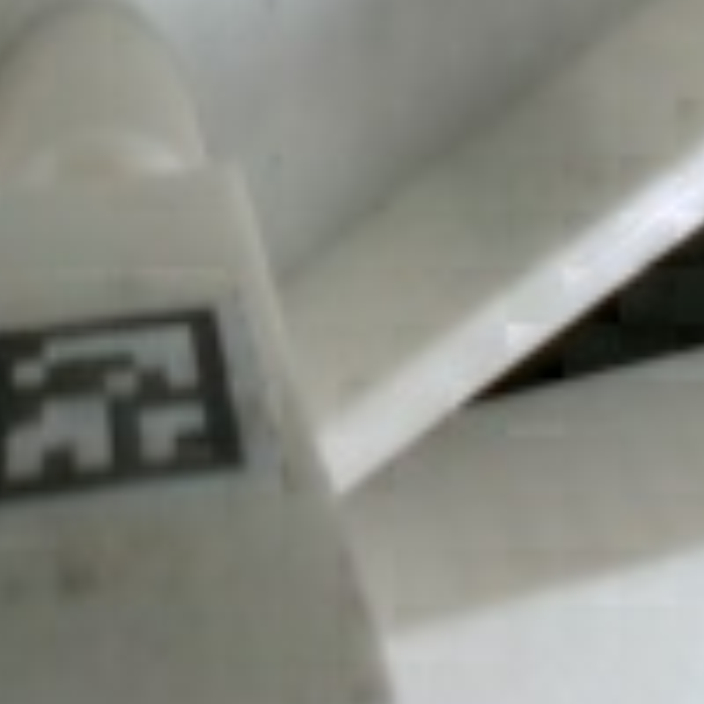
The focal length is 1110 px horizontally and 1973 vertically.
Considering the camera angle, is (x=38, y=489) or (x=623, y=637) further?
(x=623, y=637)

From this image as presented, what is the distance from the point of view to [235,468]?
3.11 inches

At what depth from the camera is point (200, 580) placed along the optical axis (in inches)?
2.78

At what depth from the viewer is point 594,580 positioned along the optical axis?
0.16 meters

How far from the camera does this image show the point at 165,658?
0.216 feet

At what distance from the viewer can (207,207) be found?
0.11 meters

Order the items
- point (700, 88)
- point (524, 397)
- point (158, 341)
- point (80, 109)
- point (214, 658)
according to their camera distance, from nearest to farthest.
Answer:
point (214, 658) < point (158, 341) < point (80, 109) < point (700, 88) < point (524, 397)

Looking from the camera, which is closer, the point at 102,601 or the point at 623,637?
the point at 102,601

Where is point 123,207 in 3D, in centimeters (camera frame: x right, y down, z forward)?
(-2.2, -0.8, 10.7)

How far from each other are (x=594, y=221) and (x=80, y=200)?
69 millimetres

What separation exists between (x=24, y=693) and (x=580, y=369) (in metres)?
0.14

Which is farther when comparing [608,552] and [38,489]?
[608,552]

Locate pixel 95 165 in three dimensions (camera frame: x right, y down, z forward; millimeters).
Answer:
(-28, -12, 120)

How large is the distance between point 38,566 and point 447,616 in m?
0.10

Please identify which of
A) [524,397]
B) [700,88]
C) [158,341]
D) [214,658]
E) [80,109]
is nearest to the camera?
[214,658]

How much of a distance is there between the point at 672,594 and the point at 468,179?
0.05 m

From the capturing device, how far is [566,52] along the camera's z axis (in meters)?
0.17

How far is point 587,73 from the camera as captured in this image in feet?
0.54

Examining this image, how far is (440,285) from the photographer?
0.494 ft

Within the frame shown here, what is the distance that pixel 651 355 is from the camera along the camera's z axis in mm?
193

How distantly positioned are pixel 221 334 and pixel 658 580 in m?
0.10

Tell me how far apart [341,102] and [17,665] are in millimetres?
100

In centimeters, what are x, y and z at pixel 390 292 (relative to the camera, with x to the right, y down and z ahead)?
(0.5, -0.5, 15.4)
